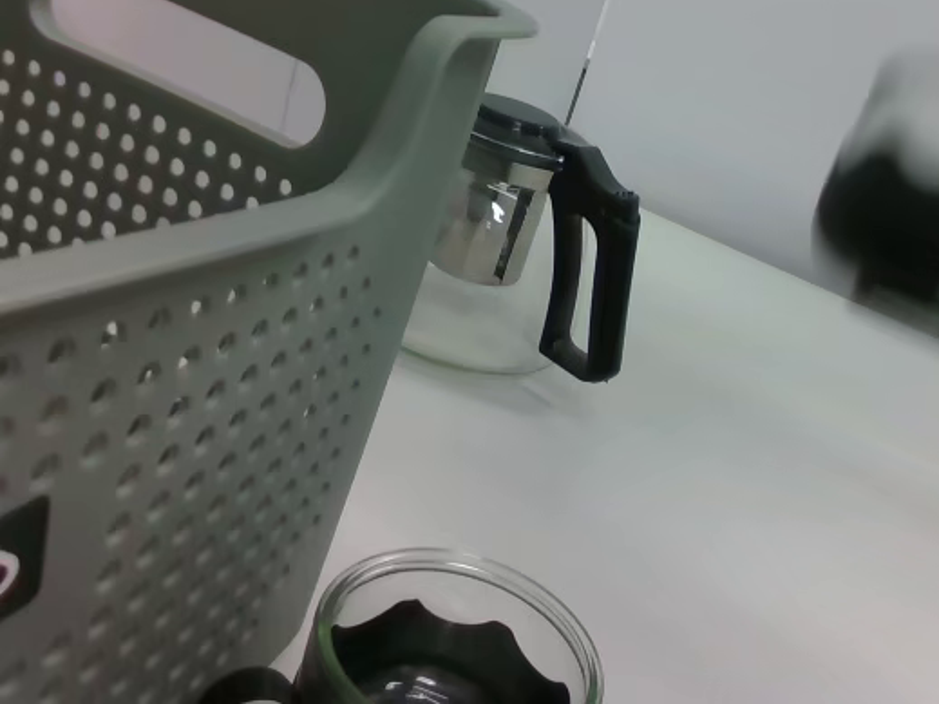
Tip to tip, the black handle at column 588, row 192 measures about 108 millimetres.
